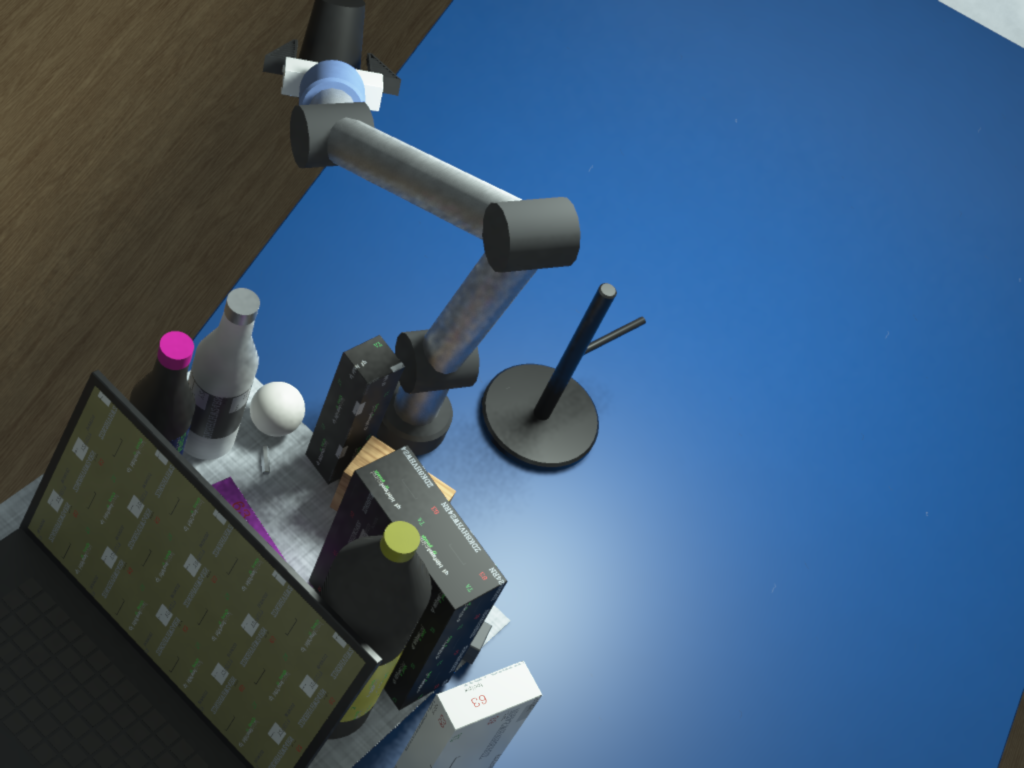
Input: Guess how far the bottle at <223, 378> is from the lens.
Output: 1.85 meters
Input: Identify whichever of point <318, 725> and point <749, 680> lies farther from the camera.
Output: point <749, 680>
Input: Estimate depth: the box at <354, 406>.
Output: 1.88 meters
